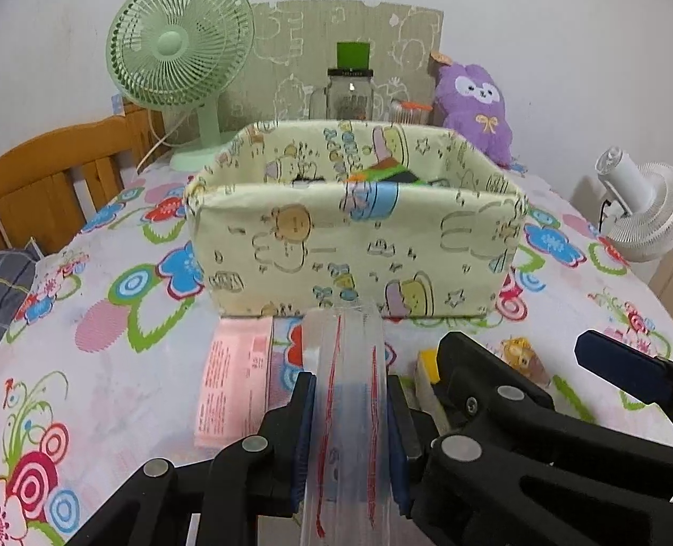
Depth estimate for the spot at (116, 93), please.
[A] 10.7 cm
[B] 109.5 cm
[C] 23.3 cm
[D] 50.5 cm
D

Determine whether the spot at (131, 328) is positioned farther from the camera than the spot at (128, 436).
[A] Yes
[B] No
A

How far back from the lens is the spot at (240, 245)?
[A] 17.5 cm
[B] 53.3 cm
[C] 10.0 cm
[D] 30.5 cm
A

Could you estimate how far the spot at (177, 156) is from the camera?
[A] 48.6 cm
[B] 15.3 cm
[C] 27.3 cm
A

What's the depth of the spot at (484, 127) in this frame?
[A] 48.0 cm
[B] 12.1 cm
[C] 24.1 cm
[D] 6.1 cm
A

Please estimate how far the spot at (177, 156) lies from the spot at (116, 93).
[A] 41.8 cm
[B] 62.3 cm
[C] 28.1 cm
C

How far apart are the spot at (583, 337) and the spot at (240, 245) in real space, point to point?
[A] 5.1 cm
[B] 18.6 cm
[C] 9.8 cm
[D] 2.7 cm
B

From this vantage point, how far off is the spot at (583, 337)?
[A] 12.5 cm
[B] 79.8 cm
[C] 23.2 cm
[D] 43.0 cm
A

